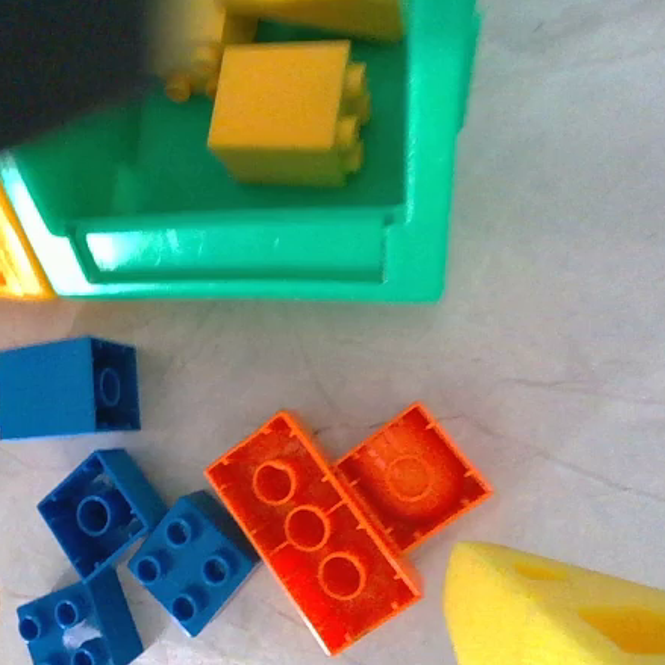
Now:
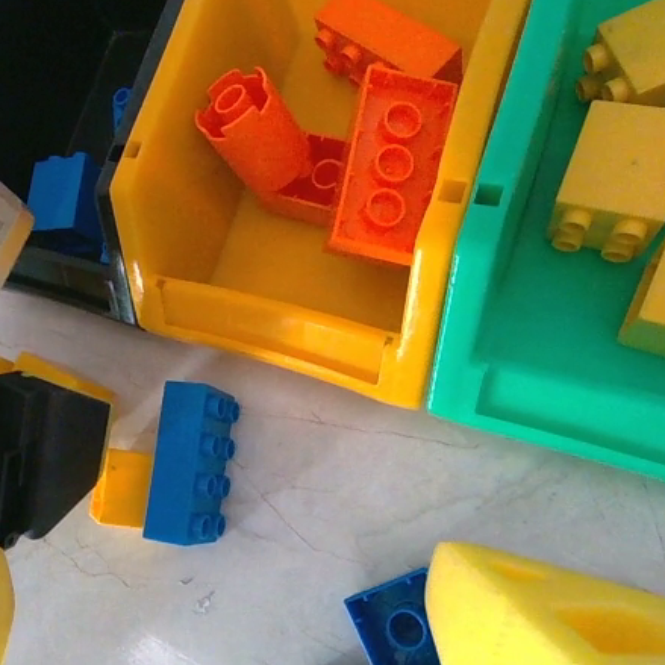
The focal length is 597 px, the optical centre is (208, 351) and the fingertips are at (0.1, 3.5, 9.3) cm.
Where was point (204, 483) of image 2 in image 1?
out of view
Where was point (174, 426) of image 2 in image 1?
out of view
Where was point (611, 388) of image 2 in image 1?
[177, 218]
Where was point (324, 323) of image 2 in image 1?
out of view
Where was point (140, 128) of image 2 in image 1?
out of view
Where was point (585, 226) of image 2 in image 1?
[176, 66]
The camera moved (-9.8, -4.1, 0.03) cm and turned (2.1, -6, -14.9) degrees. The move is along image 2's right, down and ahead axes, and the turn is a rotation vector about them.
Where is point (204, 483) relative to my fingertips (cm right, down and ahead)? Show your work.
Same point in image 1: out of view, so can't triangulate
Depth ≈ 23.4 cm
Right of the camera = (x - centre x) · depth / focal length = (204 - 208) · 23.4 / 597 = -0.2 cm
Down from the camera = (y - centre y) · depth / focal length = (483 - 351) · 23.4 / 597 = 5.2 cm
From the fingertips = (right, down, depth) - fingertips = (-0.2, 5.2, 23.4) - (0.1, 3.5, 9.3) = (-0.3, 1.7, 14.1) cm
Between the fingers? no
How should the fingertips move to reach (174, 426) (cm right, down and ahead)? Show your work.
Same point in image 1: out of view, so can't triangulate
Depth ≈ 24.2 cm
Right of the camera = (x - centre x) · depth / focal length = (174 - 208) · 24.2 / 597 = -1.4 cm
Down from the camera = (y - centre y) · depth / focal length = (426 - 351) · 24.2 / 597 = 3.0 cm
From the fingertips = (right, down, depth) - fingertips = (-1.4, 3.0, 24.2) - (0.1, 3.5, 9.3) = (-1.5, -0.5, 14.9) cm
Between the fingers? no
